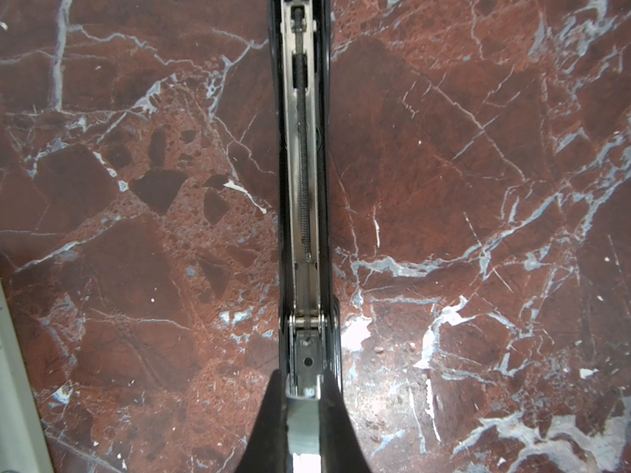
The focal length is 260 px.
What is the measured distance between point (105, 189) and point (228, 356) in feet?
0.369

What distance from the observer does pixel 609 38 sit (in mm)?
135

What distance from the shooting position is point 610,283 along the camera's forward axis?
140mm

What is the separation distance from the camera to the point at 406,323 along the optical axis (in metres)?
0.143

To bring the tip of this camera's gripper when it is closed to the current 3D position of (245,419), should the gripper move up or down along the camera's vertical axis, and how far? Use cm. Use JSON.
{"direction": "down", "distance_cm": 4.5}

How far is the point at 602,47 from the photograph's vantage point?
136mm

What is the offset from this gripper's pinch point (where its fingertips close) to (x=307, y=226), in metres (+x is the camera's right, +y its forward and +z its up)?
(0.001, 0.025, 0.055)

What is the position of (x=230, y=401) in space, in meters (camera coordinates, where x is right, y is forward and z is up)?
(-0.048, 0.148, -0.086)

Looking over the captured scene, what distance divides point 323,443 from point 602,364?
0.538 feet

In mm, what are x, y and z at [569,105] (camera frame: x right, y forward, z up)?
(127, 137, 61)

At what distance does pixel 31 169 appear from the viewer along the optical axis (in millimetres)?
146

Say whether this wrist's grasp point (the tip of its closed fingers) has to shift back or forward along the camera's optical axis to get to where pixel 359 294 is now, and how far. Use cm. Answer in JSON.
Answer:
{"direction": "forward", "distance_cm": 4.9}

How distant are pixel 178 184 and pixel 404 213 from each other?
124mm

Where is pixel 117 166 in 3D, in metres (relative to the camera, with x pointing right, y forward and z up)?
(-0.111, 0.145, 0.037)

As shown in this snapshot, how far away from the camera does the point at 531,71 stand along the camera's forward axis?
137 mm

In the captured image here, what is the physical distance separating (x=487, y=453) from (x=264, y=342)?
0.131 metres

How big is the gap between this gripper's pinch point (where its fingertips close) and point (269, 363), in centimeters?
5.8

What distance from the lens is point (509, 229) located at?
140 millimetres

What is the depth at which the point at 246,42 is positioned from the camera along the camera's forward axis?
14.0cm

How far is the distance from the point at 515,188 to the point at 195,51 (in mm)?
181

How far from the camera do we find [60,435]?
15.2 cm

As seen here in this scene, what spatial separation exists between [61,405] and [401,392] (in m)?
0.197
